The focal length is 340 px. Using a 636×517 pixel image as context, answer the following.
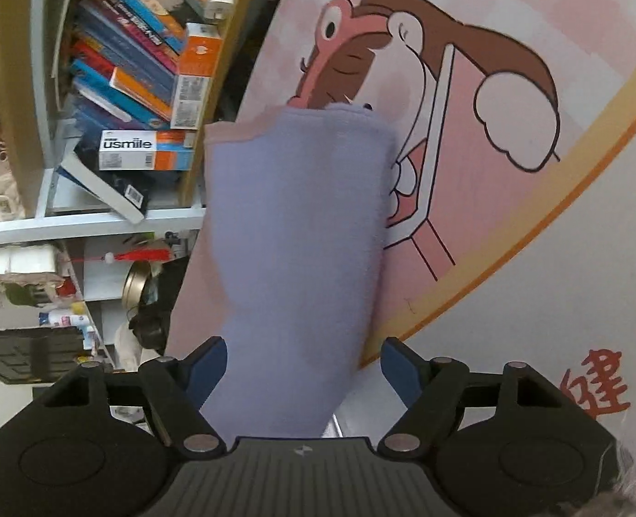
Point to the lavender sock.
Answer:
(294, 241)

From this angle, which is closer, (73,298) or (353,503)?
(353,503)

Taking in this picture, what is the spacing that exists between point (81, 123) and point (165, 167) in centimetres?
16.4

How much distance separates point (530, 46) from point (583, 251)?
0.083 m

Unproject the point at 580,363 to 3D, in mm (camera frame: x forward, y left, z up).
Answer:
(94, -97, -38)

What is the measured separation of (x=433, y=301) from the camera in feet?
0.528

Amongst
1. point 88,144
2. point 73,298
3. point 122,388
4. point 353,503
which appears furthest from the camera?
point 73,298

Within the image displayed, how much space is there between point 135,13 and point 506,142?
0.427m

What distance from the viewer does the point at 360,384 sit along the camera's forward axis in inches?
8.12

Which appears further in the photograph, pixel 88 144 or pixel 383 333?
pixel 88 144

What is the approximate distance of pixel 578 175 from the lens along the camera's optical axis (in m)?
0.093

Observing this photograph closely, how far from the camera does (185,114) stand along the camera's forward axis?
408 mm

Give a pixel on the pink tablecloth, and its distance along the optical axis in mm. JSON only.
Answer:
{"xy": [541, 241], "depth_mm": 110}

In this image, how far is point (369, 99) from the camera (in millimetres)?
190

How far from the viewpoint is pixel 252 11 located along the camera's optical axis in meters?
0.451

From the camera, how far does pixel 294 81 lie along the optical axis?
26.8cm

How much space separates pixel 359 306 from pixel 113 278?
0.890 metres

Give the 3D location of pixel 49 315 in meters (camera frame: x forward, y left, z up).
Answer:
(0.829, 0.845, -0.180)

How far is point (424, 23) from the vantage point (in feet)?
0.469
